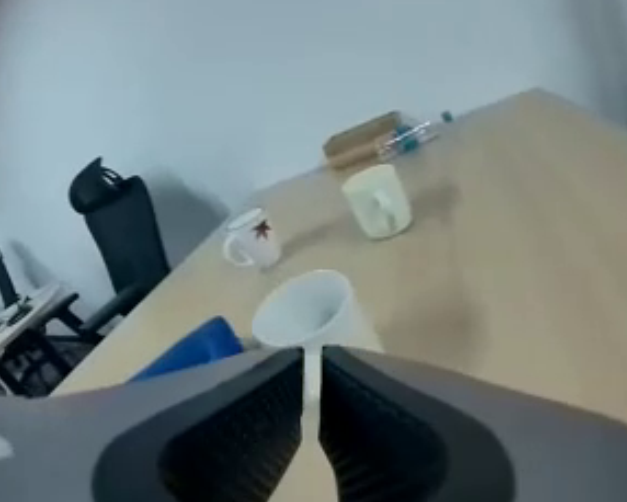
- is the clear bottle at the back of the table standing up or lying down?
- the clear bottle is lying on its side.
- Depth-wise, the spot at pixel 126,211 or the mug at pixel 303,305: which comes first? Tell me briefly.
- The mug at pixel 303,305 is closer to the camera.
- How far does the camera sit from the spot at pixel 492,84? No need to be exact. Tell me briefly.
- Depth: 769mm.
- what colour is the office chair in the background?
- the office chair is black.
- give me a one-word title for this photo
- mugs
